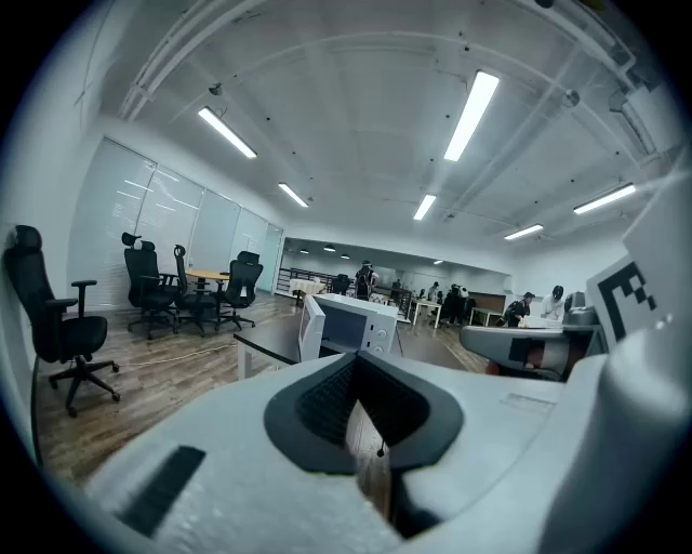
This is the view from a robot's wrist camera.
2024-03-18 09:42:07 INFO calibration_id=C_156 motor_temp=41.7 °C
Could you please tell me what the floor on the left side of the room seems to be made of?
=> The floor seems to be made of wood or wood-look planks.
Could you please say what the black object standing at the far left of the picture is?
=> It is a black office chair with a headrest and armrests.
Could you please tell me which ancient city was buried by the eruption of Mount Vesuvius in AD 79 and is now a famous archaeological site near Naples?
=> Pompeii
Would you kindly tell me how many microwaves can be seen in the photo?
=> There is one microwave in the photo.
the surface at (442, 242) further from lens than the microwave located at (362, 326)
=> yes
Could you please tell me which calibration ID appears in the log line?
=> The calibration ID in the log line is C_156.
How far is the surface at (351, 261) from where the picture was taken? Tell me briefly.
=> The range from the camera to the surface at (351, 261) is 6.22 m.
